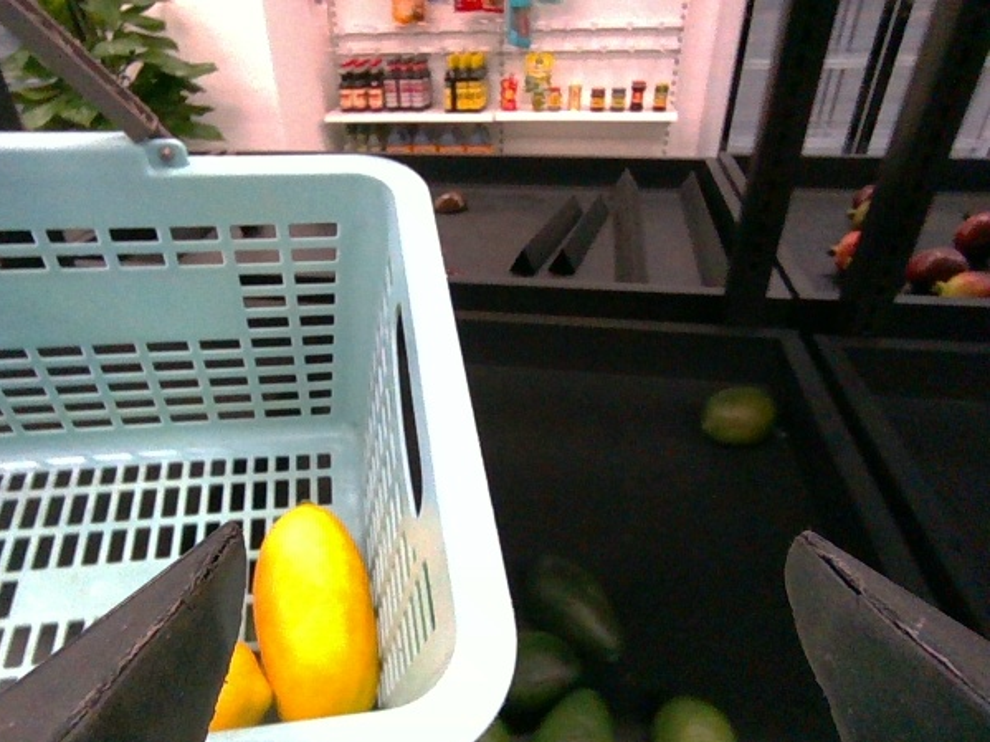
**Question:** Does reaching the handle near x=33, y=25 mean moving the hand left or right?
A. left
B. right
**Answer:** A

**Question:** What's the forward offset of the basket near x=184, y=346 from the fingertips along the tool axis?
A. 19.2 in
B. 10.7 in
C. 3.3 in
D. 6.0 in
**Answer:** B

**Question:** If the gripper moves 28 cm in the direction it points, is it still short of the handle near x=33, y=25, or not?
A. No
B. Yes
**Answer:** A

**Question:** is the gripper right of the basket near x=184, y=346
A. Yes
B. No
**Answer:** A

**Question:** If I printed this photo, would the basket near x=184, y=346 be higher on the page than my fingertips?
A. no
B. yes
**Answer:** B

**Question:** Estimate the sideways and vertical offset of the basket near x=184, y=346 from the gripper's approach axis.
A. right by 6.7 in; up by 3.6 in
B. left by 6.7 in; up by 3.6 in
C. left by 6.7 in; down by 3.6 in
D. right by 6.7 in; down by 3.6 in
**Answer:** C

